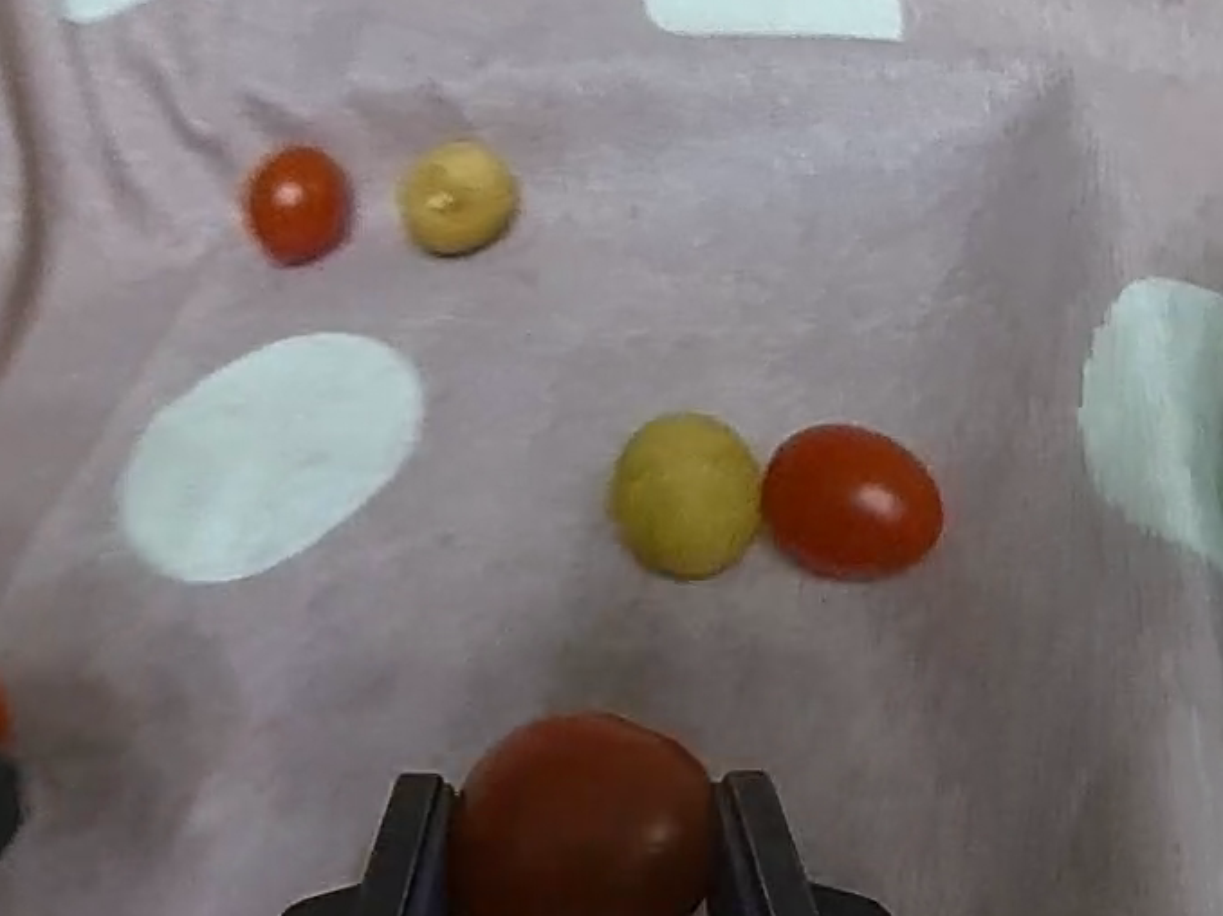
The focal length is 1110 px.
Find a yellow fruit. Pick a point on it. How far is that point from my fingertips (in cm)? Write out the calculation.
Where the fingertips would meet: at (591, 823), depth ≈ 12.9 cm
Yellow fruit: at (682, 491), depth ≈ 17.8 cm
Ahead = object depth − fingertip depth = 17.8 − 12.9 = 4.9 cm
Right of the fingertips ≈ 1.5 cm
Down from the fingertips ≈ -4.1 cm
Straight-line distance = √(ahead² + right² + down²) = √(4.9² + 1.5² + (-4.1)²) = 6.6 cm
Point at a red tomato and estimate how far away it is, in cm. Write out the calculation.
Location: (843, 498)
Edges: (762, 501), (940, 501)
Size in pixels = 940 − 762 = 178 px
Physical size ≈ 2.9 cm
Distance from the camera = focal length × physical size ÷ size in pixels = 1110 × 2.9 ÷ 178 = 18.1 cm
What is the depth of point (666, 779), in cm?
11.1
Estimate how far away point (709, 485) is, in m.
0.18
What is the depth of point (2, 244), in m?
0.26
